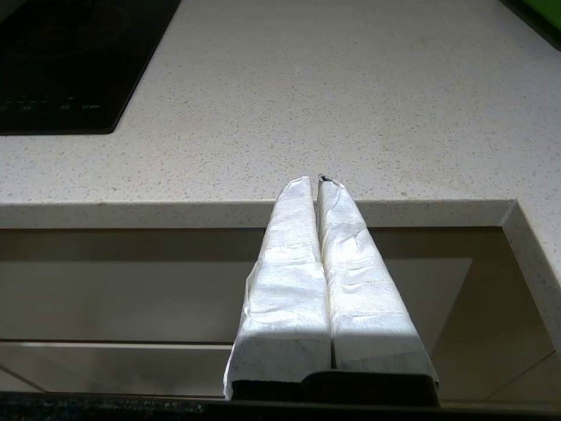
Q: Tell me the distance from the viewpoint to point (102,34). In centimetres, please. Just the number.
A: 55
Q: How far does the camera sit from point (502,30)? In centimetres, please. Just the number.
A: 53
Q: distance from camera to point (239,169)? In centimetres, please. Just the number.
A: 36
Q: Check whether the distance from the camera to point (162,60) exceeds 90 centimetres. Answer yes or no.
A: No.
